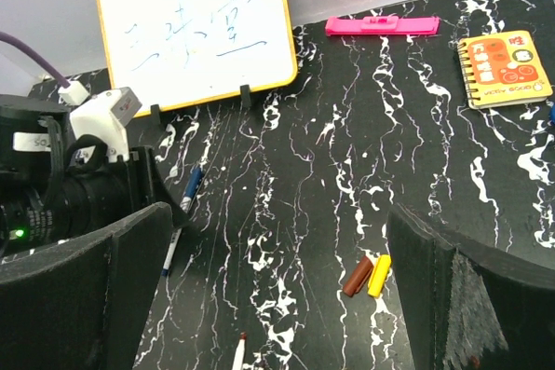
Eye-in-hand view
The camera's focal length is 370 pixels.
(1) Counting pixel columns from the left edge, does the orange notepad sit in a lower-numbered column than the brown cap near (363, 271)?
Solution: No
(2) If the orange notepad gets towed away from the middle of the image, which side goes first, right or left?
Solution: Right
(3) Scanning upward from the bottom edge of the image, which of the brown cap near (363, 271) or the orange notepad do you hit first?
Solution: The brown cap
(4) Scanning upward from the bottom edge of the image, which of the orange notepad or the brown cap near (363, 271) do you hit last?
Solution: The orange notepad
